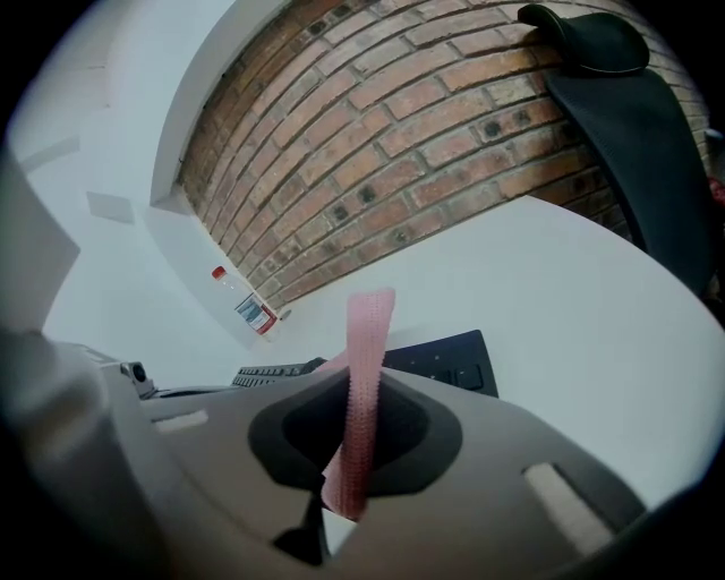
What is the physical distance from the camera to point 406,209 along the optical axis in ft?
1.134

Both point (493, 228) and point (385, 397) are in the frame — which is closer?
point (385, 397)

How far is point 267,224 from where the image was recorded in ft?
1.488

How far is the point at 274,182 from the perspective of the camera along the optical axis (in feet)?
1.237

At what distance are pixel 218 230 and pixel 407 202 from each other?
2.195ft

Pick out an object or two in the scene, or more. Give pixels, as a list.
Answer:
- cloth (368, 329)

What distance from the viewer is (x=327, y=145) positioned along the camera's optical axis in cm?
30.4

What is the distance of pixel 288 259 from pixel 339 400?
50.5cm

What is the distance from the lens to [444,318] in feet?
0.560

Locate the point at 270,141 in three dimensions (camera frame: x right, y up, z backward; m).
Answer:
(-0.229, 0.356, -0.315)

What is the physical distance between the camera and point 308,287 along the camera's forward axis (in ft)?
1.804

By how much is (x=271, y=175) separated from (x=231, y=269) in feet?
1.419

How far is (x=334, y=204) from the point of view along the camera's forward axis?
37.7cm

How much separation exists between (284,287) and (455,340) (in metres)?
0.586

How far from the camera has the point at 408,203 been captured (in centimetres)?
33.7

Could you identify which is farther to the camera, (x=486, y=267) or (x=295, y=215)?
(x=295, y=215)

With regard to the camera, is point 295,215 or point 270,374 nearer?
point 270,374

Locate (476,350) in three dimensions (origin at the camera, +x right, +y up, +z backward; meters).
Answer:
(0.074, -0.042, -0.096)
